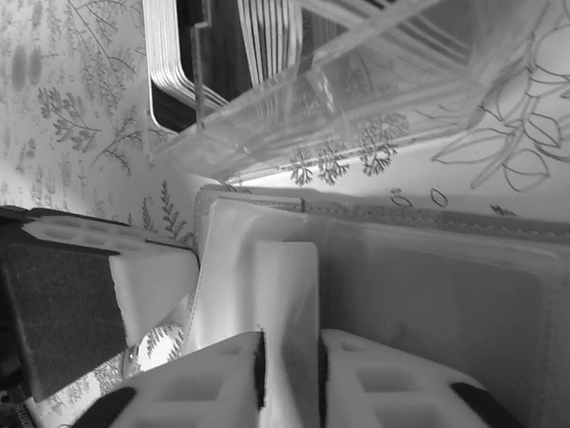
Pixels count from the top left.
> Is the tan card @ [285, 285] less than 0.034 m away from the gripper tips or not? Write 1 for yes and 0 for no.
1
